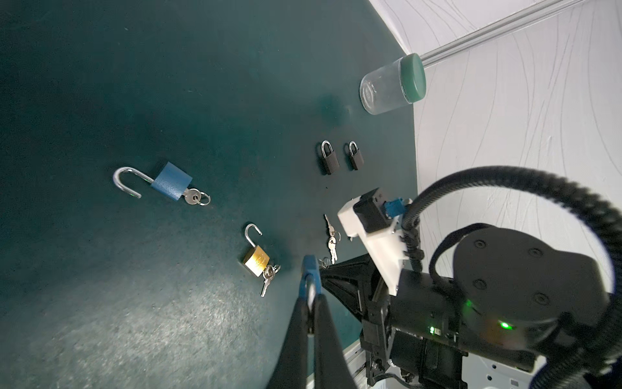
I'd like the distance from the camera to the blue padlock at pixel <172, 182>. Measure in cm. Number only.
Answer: 19.3
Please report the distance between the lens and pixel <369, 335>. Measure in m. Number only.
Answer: 0.207
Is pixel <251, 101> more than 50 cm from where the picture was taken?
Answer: No.
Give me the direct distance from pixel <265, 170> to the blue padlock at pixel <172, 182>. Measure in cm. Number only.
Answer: 11.0
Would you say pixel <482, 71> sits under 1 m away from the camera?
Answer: Yes.
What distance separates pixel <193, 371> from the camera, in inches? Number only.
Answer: 8.1
